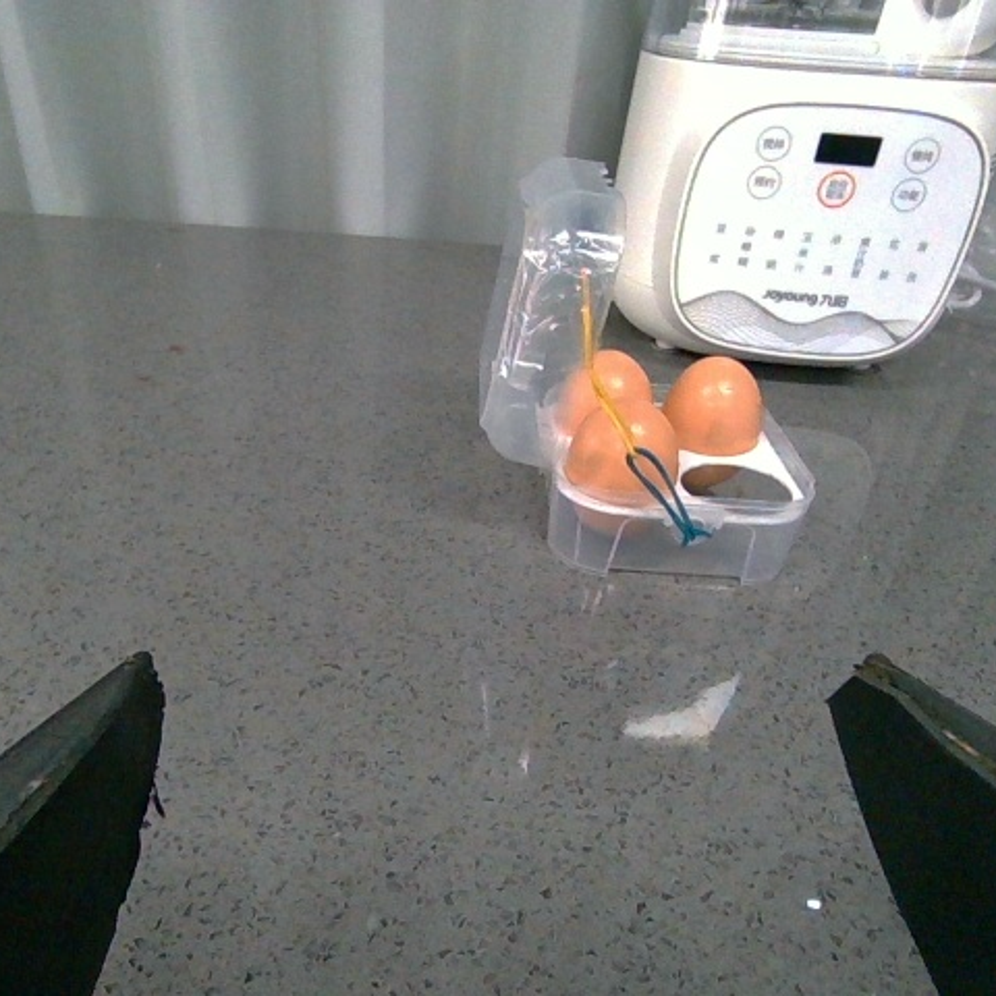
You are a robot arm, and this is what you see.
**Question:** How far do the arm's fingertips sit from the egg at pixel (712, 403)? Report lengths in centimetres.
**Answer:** Distance is 26.9 centimetres.

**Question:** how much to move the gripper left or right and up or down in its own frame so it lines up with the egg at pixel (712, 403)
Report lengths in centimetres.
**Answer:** Go 10.9 centimetres to the right and 6.2 centimetres down.

